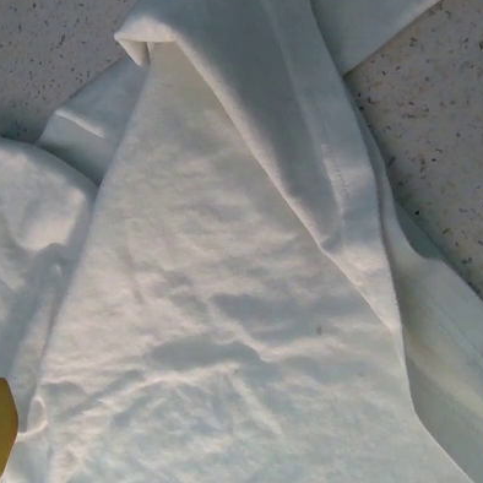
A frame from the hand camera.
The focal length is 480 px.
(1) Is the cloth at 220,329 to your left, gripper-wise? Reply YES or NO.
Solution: YES
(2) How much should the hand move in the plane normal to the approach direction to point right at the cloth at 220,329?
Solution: 1.5cm to the left, 9.0cm down
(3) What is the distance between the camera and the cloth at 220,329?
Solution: about 25.4cm
